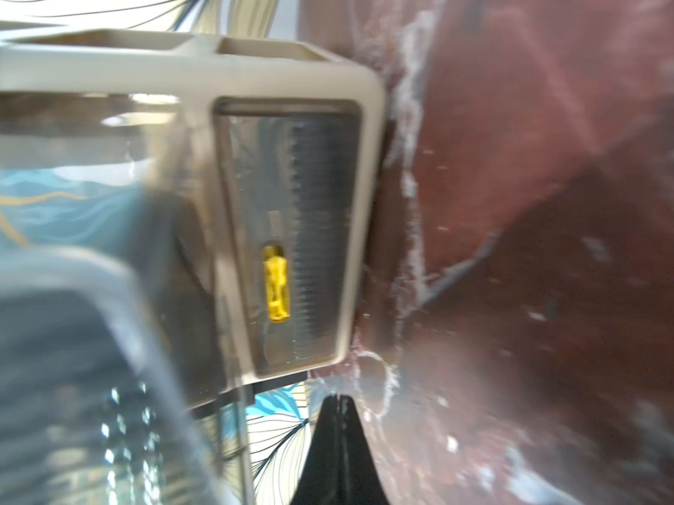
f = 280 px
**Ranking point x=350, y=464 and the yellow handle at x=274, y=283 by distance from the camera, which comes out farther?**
Between point x=350, y=464 and the yellow handle at x=274, y=283, the one lying at greater depth is the yellow handle at x=274, y=283.

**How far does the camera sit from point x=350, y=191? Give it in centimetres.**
The distance between the lens and point x=350, y=191 is 15.0 cm.

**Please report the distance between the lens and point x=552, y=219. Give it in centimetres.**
Point x=552, y=219 appears at a camera distance of 6.8 cm.

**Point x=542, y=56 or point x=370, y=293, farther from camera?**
Of the two, point x=542, y=56 and point x=370, y=293, the farther is point x=370, y=293.

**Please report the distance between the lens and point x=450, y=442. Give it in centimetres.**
From where the picture was taken, point x=450, y=442 is about 11.8 cm away.

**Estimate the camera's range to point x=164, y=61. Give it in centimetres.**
The distance between the lens and point x=164, y=61 is 10.3 cm.

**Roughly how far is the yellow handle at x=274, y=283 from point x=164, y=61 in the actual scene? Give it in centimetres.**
A straight line from the yellow handle at x=274, y=283 to point x=164, y=61 would be 10.9 cm long.

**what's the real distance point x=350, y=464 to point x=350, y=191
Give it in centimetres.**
distance from point x=350, y=464 to point x=350, y=191 is roughly 11.3 cm

